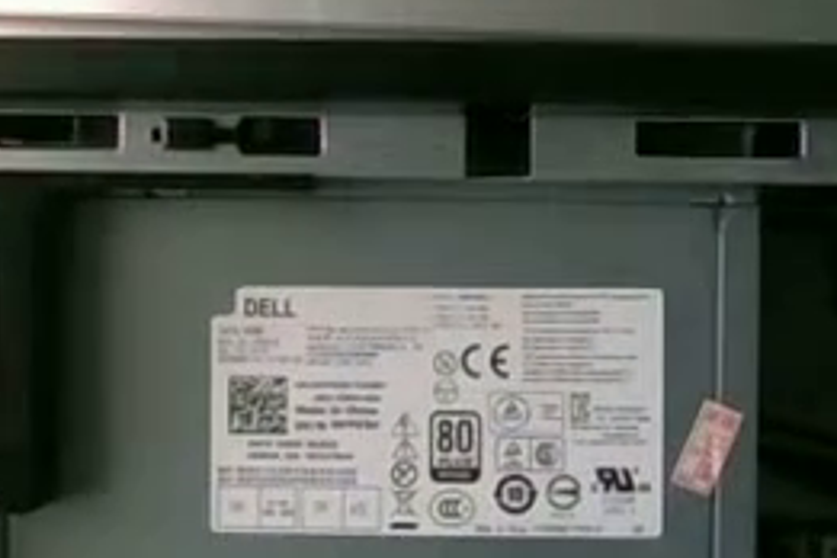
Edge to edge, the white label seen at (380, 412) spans 1.6 inches.
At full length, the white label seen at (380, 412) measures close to 3.0 inches.
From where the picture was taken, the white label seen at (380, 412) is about 8.6 inches away.
